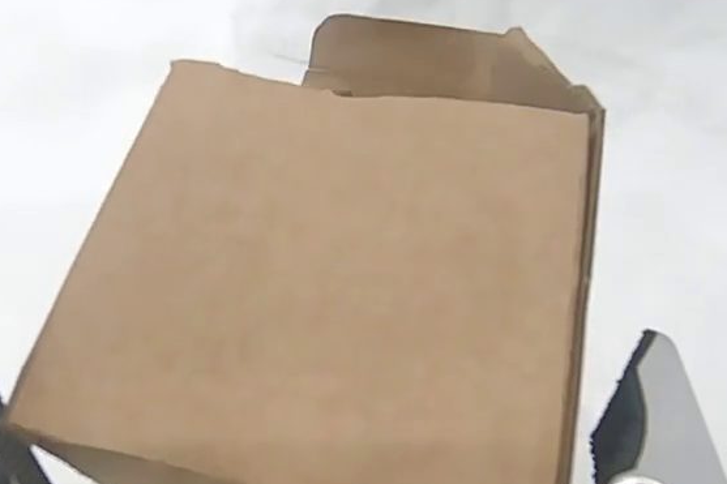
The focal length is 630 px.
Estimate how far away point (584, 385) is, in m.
0.168
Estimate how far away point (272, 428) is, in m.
0.086
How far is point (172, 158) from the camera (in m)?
0.111
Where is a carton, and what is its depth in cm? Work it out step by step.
Location: (328, 312)
Edges: (98, 214), (582, 339)
Size in pixels = √((582 - 98)² + (339 - 214)²) = 500 px
Real size ≈ 8.0 cm
Depth = focal length · real size / size in pixels = 630 · 8.0 / 500 = 10.1 cm
